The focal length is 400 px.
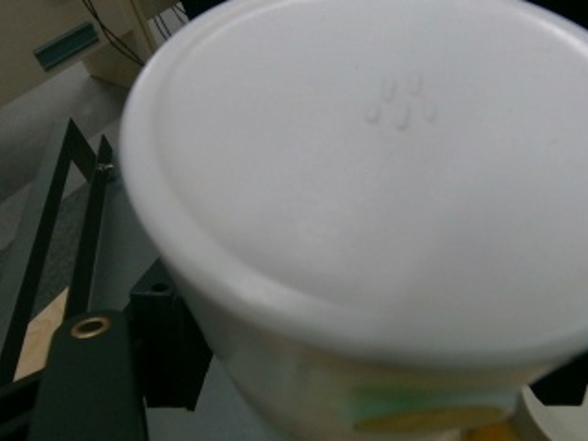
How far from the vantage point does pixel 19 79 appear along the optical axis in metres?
1.325

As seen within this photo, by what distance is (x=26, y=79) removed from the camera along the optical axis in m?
1.340

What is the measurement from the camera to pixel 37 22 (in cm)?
130.7

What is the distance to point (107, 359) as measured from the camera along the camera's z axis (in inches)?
2.65

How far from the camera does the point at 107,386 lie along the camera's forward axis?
0.062 meters

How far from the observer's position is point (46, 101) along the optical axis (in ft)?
6.404

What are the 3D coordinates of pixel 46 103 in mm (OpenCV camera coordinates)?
(-1194, -565, 1943)

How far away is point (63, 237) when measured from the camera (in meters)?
1.357

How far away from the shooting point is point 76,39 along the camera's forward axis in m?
1.406

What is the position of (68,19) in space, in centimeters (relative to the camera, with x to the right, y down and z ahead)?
(-77.0, -68.9, 137.2)

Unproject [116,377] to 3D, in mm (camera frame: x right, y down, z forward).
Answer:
(-28, 25, 64)

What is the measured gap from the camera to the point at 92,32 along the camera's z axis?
1.439m
